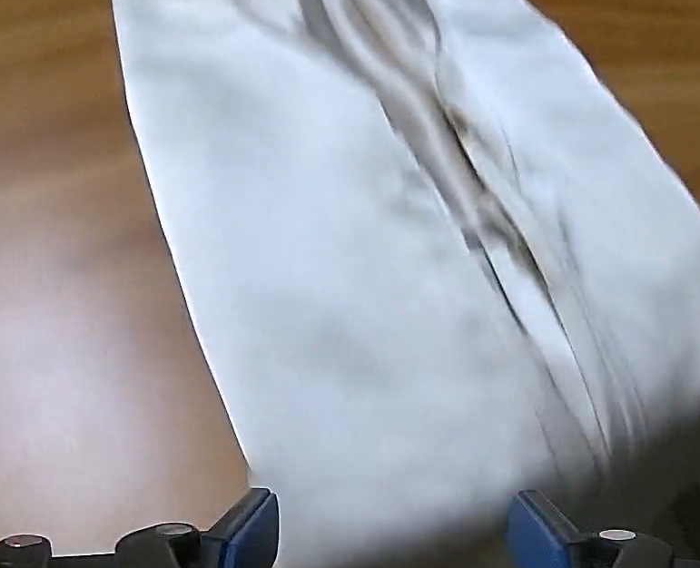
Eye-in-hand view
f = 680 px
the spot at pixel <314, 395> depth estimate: 10 in.
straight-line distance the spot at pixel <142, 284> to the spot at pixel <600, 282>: 8 in.
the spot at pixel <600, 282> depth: 12 in.
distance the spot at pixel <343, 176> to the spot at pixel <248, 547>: 9 in.
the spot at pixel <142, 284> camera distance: 11 in.
